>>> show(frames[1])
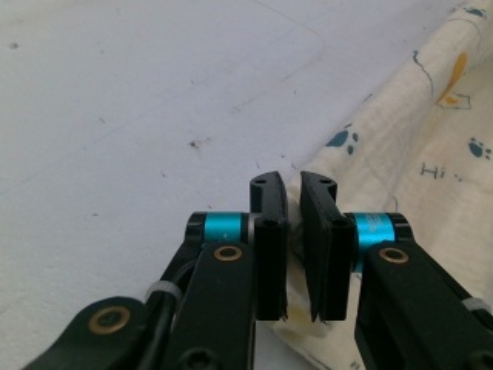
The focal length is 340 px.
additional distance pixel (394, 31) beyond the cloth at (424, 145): 3.7 in.
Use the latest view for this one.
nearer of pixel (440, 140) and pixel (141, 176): Pixel (141, 176).
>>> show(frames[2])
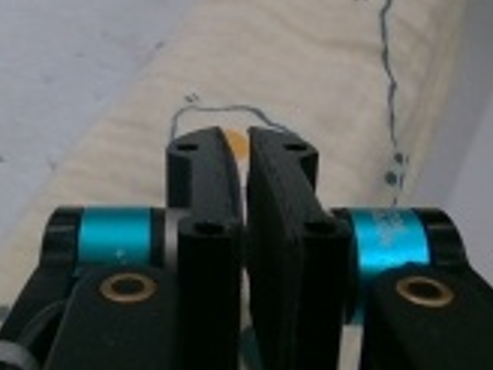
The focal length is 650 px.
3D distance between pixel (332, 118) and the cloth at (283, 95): 0.5 in.
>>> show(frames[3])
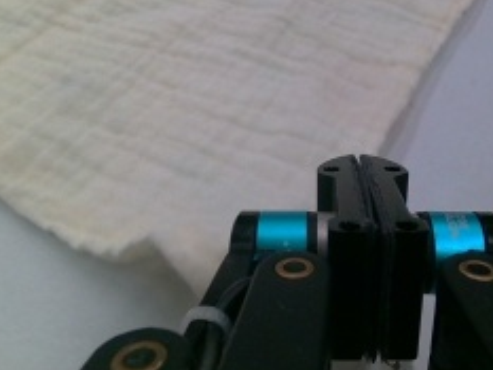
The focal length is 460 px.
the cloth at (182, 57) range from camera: 7.1 in.
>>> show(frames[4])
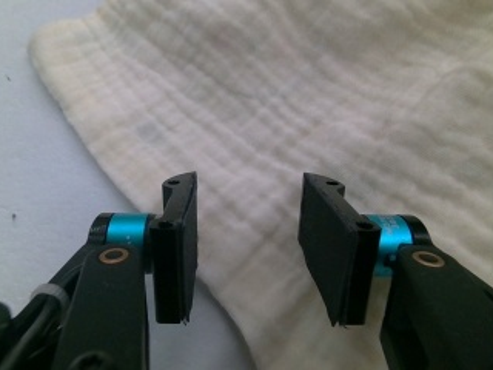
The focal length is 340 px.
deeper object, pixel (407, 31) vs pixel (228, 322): Pixel (407, 31).
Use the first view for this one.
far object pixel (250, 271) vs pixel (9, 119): Pixel (9, 119).
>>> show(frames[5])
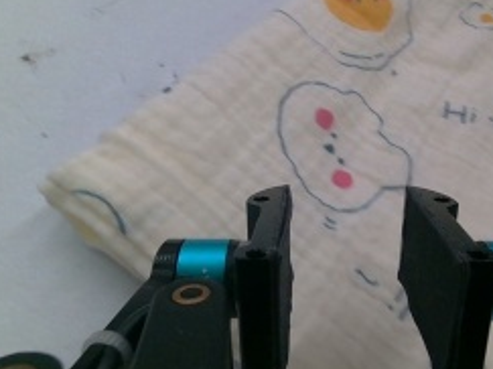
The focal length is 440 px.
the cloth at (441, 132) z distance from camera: 7.0 in.
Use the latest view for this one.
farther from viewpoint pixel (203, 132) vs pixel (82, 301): Pixel (203, 132).
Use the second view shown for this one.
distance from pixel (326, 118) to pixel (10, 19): 3.8 in.
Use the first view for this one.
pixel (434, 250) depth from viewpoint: 6.7 in.
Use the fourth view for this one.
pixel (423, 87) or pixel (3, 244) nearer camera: Pixel (3, 244).
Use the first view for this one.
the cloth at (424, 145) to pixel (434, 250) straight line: 3.0 in.
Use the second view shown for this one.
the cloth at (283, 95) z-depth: 6.8 in.
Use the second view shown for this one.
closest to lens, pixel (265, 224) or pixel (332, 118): Pixel (265, 224).
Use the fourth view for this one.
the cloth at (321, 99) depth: 5.1 in.
